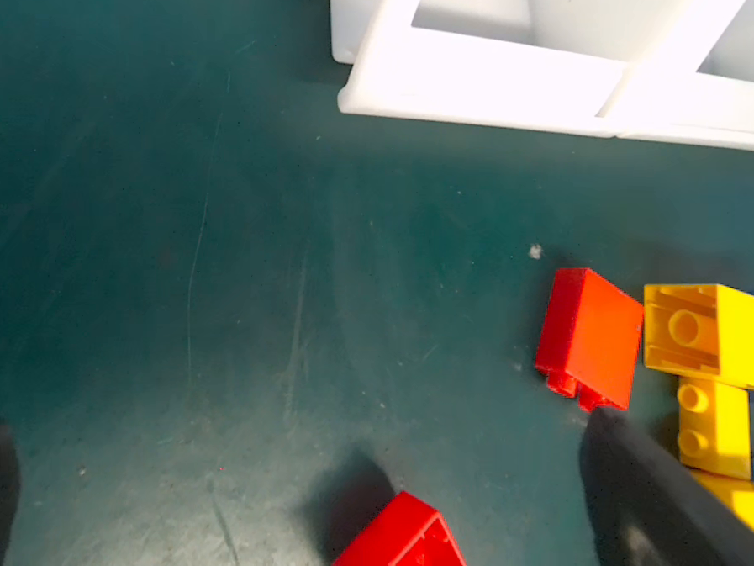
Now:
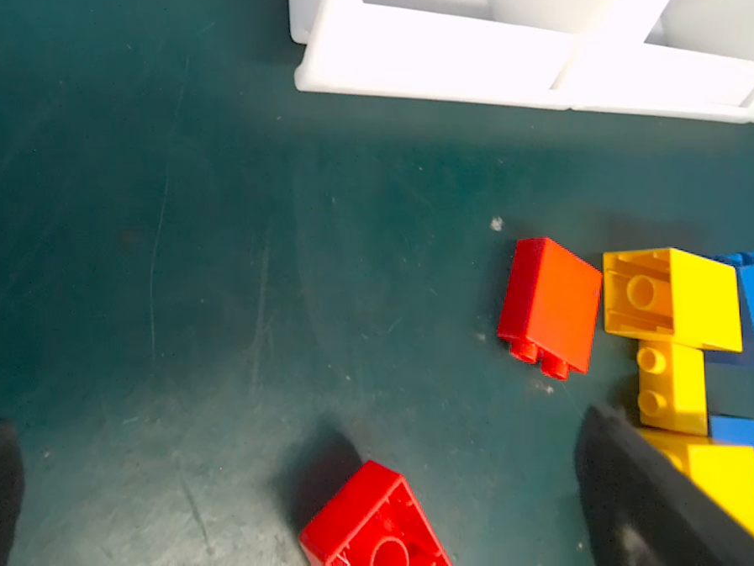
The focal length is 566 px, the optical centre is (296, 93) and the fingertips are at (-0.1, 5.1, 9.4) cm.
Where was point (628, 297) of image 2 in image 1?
[670, 332]
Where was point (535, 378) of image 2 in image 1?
[573, 412]
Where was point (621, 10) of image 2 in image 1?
[677, 40]
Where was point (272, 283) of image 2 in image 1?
[308, 305]
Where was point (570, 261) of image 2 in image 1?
[611, 292]
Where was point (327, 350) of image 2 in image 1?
[362, 376]
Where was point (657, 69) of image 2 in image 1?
[708, 98]
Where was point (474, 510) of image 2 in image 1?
[506, 546]
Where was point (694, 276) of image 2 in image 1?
[741, 313]
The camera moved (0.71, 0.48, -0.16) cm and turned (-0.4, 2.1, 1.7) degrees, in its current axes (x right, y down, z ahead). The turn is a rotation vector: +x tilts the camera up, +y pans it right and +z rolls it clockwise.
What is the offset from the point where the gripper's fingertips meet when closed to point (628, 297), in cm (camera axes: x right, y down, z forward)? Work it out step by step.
In image 1: (670, 332)
Lens distortion: small
With the camera's turn undone = (670, 332) rotated by (0.4, -2.1, -1.7) degrees = (647, 311)
Parallax in x = 647 − 628 = 19 px
Pixels from centre = 647 − 296 = 351 px
Depth = (focal length × move right − pixels from centre × move ahead) ÷ parallax = (566 × 0.71 − 351 × (-0.16)) ÷ 19 = (401.86 − (-56.16)) ÷ 19 = 458.02 ÷ 19 = 24.1 cm
Right of the camera ≈ 14.2 cm
Down from the camera ≈ 8.1 cm
Offset = (right, down, depth) − fingertips = (14.2, 8.1, 24.1) − (-0.1, 5.1, 9.4) = (14.3, 3.0, 14.7) cm
Between the fingers? no
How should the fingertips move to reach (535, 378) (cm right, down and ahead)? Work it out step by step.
In image 1: (573, 412)
Lens distortion: small
With the camera's turn undone = (573, 412) rotated by (0.4, -2.1, -1.7) degrees = (556, 394)
Parallax in x = 556 − 535 = 21 px
Pixels from centre = 556 − 296 = 260 px
Depth = (focal length × move right − pixels from centre × move ahead) ÷ parallax = (566 × 0.71 − 260 × (-0.16)) ÷ 21 = (401.86 − (-41.6)) ÷ 21 = 443.46 ÷ 21 = 21.1 cm
Right of the camera ≈ 8.9 cm
Down from the camera ≈ 9.9 cm
Offset = (right, down, depth) − fingertips = (8.9, 9.9, 21.1) − (-0.1, 5.1, 9.4) = (9.0, 4.8, 11.7) cm
Between the fingers? no
